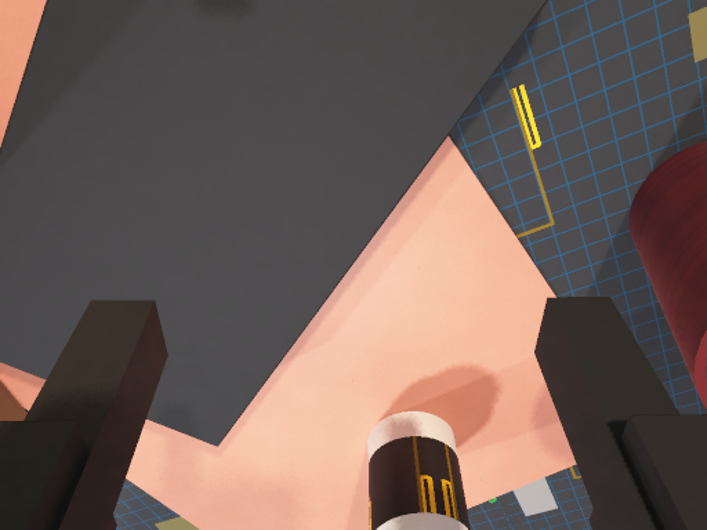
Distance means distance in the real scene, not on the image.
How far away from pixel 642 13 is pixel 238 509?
11.59 inches

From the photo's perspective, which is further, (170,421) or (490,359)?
(490,359)

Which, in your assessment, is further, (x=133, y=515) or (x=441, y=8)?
(x=133, y=515)

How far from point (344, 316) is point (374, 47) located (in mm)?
121

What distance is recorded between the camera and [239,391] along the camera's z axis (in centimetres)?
23.0

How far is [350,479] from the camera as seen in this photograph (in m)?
0.309

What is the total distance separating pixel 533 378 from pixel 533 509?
99mm

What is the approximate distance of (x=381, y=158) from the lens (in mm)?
177

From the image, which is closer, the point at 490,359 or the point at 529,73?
the point at 529,73

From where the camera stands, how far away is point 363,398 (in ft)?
0.907

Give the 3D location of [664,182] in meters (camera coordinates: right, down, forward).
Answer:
(0.106, -0.028, 0.204)

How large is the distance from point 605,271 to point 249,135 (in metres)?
0.152

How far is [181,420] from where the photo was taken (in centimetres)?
23.9

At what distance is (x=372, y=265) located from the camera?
23.6cm

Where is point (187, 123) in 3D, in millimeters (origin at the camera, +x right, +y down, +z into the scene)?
(-48, -41, 172)

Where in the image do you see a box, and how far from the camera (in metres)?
(221, 170), 0.180 metres

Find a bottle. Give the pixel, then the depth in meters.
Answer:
[414,475], 0.251 meters

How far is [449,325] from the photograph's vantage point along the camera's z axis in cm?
25.3

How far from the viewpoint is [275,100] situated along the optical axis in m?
0.168
